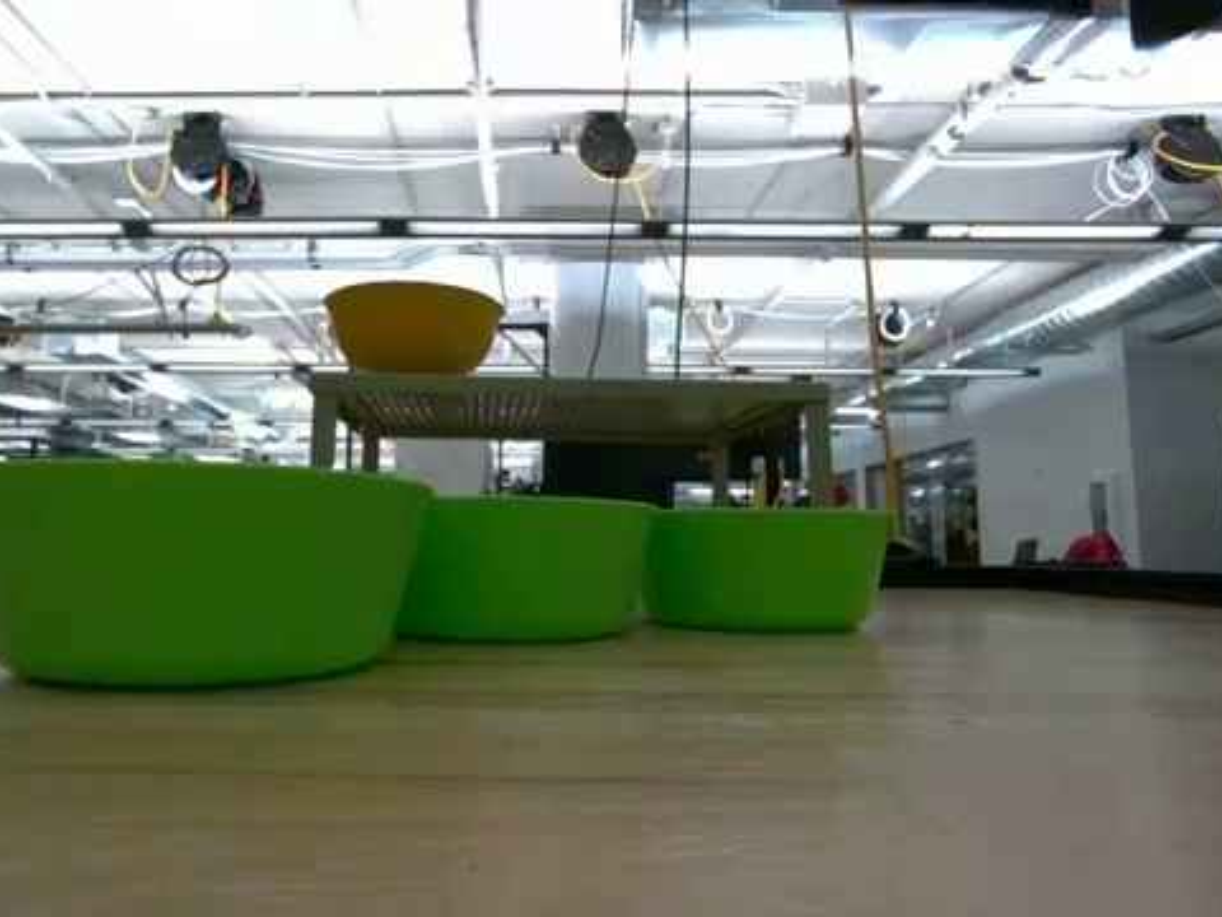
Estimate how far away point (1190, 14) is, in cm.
18.5
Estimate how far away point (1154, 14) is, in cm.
18.7
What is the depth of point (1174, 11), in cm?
18.5
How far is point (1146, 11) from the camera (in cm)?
18.7
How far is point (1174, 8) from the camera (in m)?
0.18
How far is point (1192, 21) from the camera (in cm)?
18.7
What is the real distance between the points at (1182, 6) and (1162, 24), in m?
0.005
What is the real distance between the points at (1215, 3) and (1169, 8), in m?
0.008
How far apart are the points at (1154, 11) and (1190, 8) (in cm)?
0.6
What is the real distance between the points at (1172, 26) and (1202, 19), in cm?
0.5
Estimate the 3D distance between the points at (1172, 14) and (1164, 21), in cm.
0.2
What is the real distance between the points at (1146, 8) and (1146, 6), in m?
0.001
